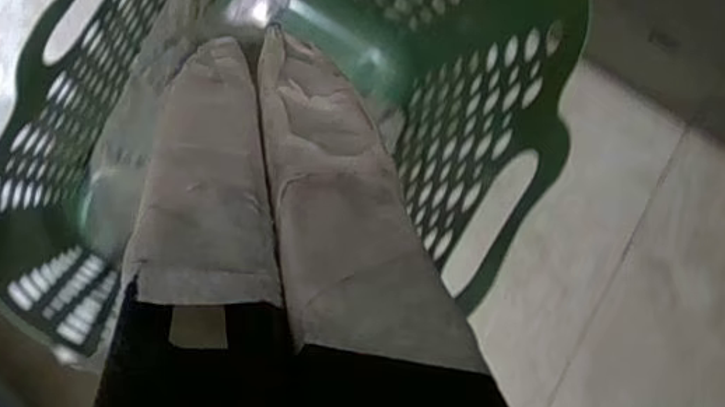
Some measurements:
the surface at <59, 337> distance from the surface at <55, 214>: 21.2 cm.
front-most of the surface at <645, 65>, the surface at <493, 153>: The surface at <493, 153>.
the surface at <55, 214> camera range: 70.4 cm.
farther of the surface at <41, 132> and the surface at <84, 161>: The surface at <84, 161>.
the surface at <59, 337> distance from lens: 51.7 cm.
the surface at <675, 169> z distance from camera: 93.5 cm.
